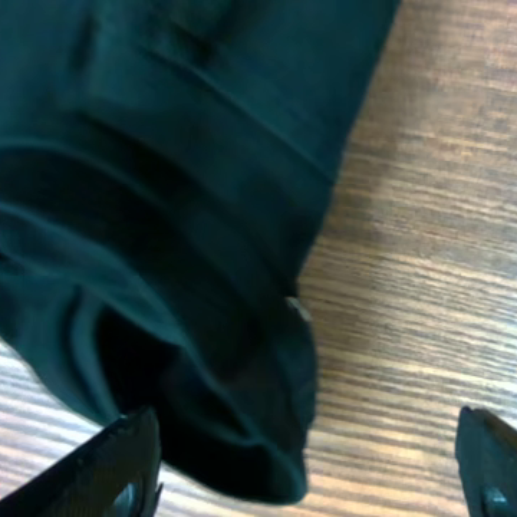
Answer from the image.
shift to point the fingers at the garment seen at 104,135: left 55 millimeters, then up 50 millimeters
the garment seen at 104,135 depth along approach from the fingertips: 48 millimeters
